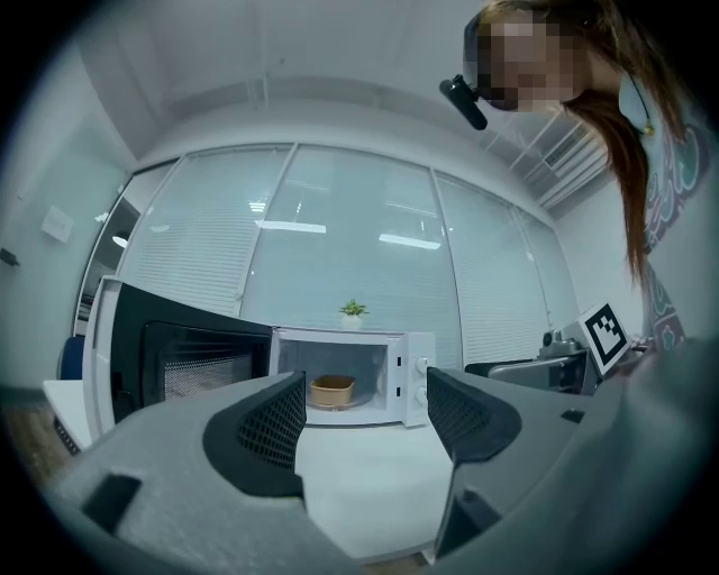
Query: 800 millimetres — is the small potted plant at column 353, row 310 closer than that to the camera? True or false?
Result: True.
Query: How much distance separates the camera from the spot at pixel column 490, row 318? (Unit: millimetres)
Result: 870 millimetres from the camera.
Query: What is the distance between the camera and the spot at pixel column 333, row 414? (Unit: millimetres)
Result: It's 353 millimetres away.
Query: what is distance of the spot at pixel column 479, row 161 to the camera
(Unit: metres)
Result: Close to 1.497 metres.
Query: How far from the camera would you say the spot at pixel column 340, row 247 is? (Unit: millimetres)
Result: 815 millimetres or so.
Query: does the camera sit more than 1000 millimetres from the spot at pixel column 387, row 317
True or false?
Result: False.
